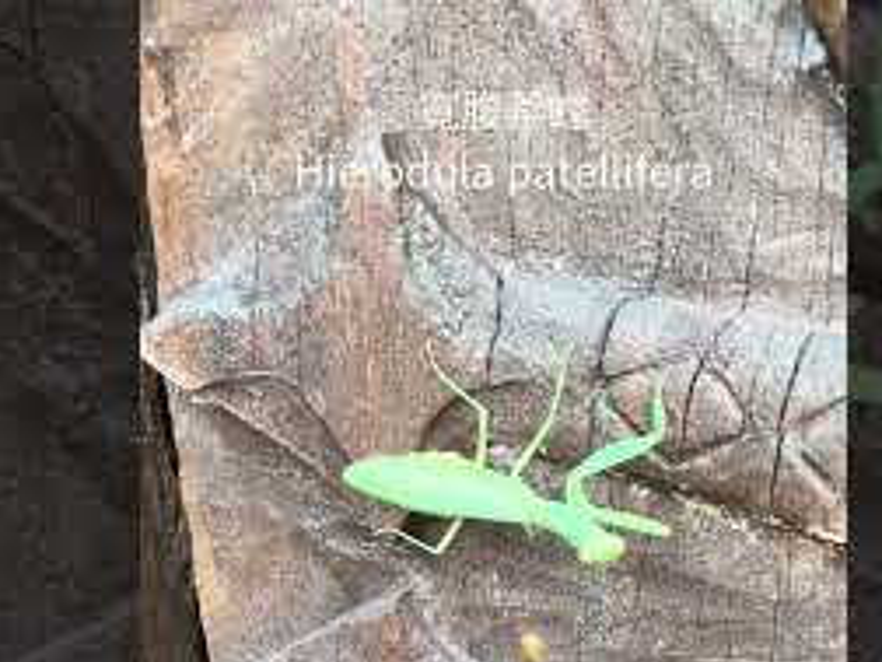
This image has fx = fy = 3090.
### I'm curious how long the green praying mantis located at (509, 485) is. Answer in a sentence.
Along its longest axis, the green praying mantis located at (509, 485) measures 0.069 m.

